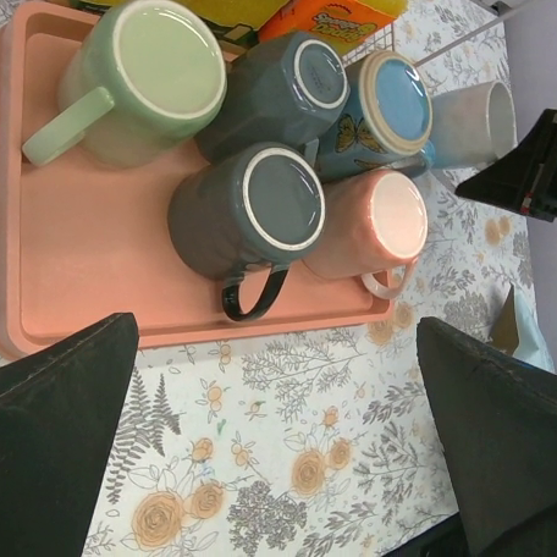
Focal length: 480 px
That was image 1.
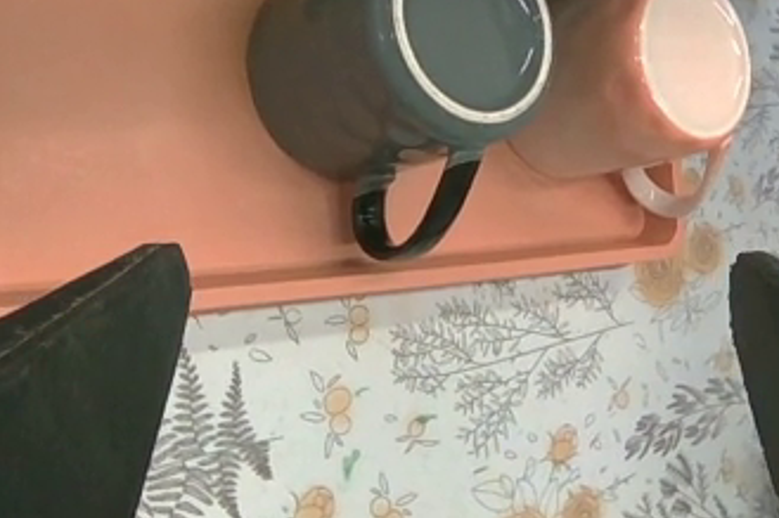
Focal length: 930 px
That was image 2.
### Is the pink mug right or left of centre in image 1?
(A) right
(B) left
(A)

